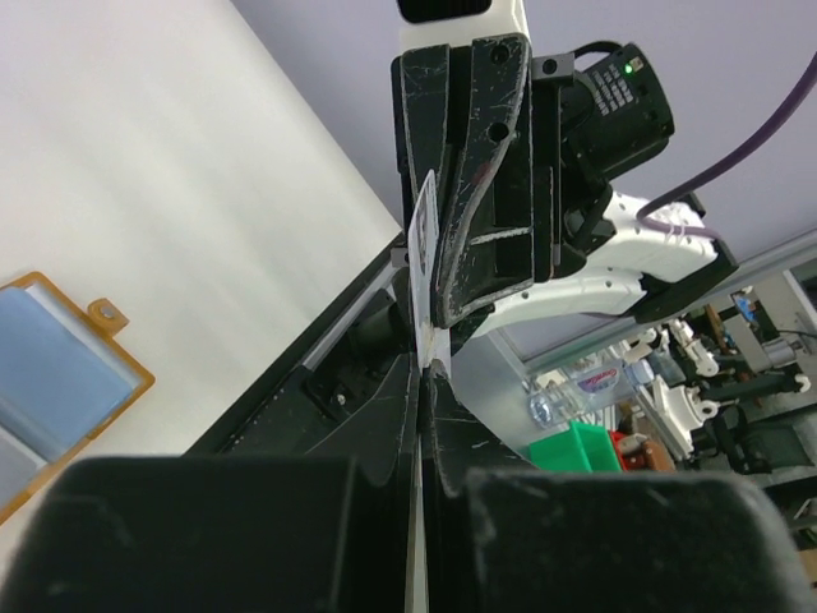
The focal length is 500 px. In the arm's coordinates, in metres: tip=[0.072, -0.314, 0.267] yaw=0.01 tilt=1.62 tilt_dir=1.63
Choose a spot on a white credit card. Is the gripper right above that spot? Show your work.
White credit card: pixel (424, 229)
Where the gripper would land: (82, 556)
Error right in the image ≈ -0.014 m, ignoring height (the point only appears right of the landing spot because of the viewpoint)
Error up in the image ≈ 0.042 m
Image right, in the arm's axes = (cos(yaw), sin(yaw)) = (cos(0.01), sin(0.01)) = (1.000, 0.010)
Image up, in the arm's axes = (-sin(yaw), cos(yaw)) = (-0.010, 1.000)
Move = error right × image right + error up × image up = -0.014 × (1.000, 0.010) + 0.042 × (-0.010, 1.000) = (-0.014, 0.042) m
Goal = tip + move = (0.072, -0.314) + (-0.014, 0.042) = (0.058, -0.272) m
Length of the move = √((-0.014)² + 0.042²) = 0.044 m
Lined up (within 0.02 m)? 0.044 ≥ 0.02, so no
